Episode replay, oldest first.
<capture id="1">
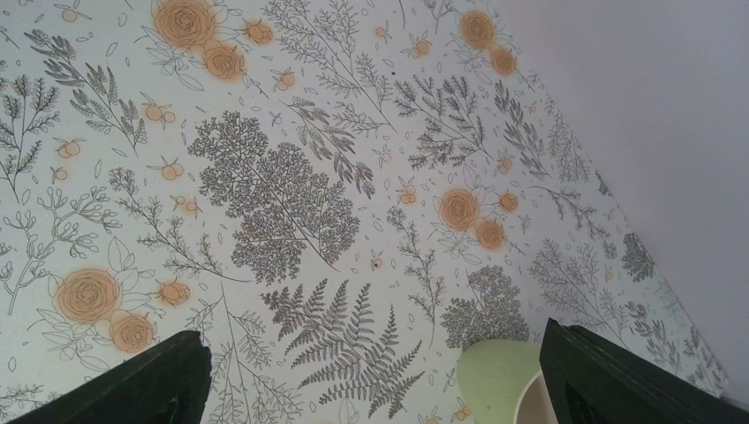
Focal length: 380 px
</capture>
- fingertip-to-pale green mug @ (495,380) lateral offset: Right by 83 mm.
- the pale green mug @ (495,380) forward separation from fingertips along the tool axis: 133 mm.
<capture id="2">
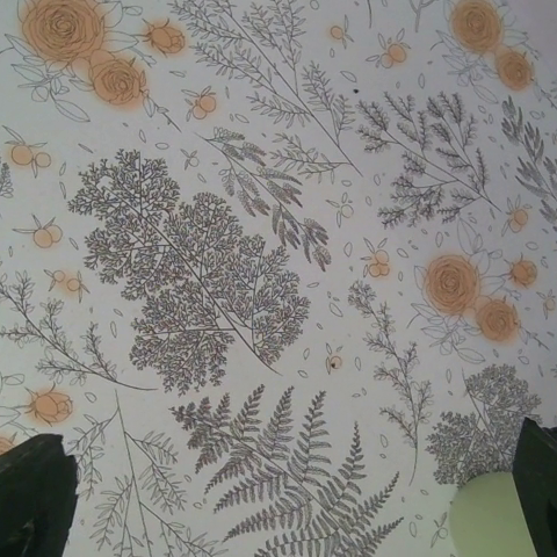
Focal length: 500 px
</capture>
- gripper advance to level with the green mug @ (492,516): 123 mm.
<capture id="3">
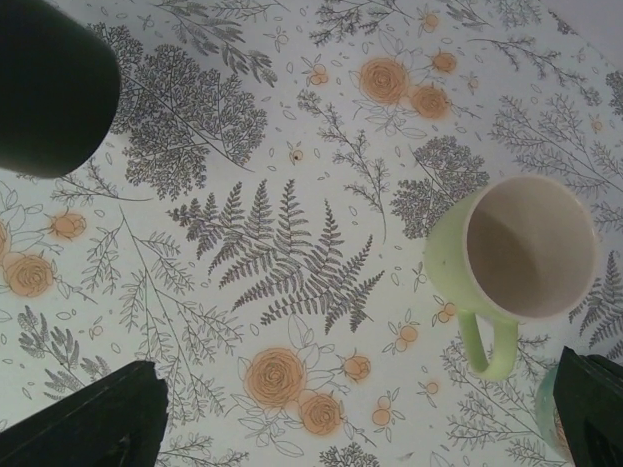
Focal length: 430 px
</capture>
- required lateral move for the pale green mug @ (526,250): Right.
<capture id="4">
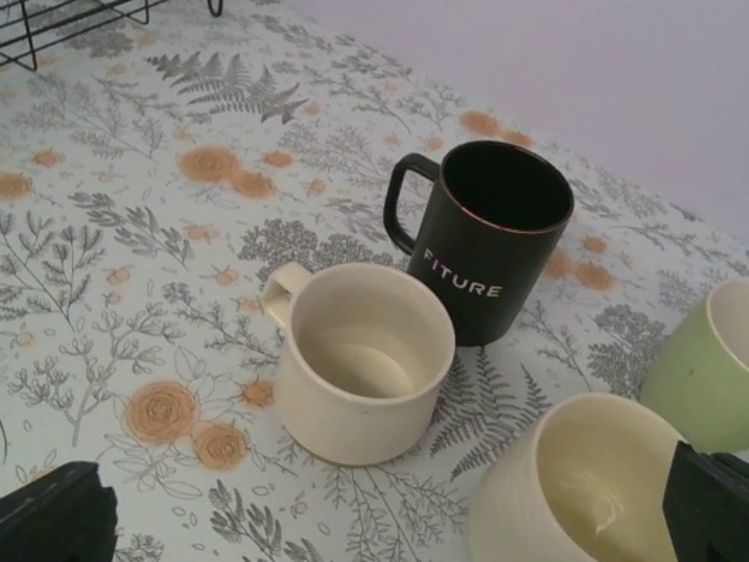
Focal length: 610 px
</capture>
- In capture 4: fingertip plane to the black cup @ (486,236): 243 mm.
